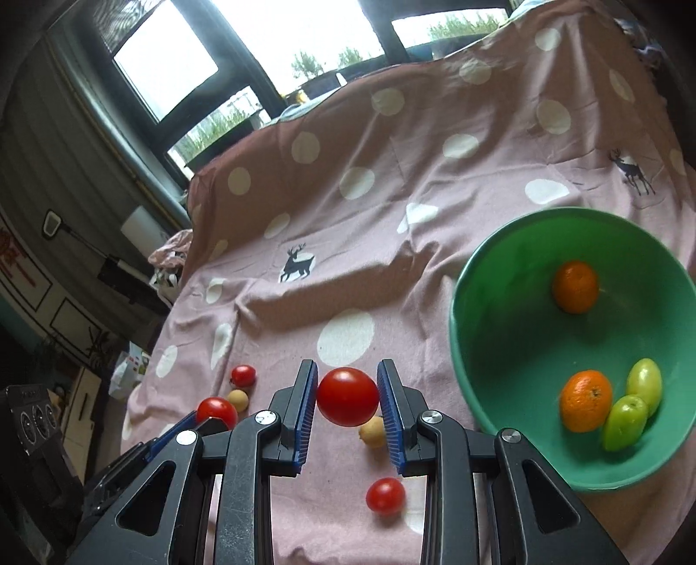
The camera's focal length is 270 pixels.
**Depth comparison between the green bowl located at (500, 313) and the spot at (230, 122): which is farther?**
spot at (230, 122)

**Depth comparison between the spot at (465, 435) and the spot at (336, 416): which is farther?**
spot at (336, 416)

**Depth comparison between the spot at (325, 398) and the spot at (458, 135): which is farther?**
spot at (458, 135)

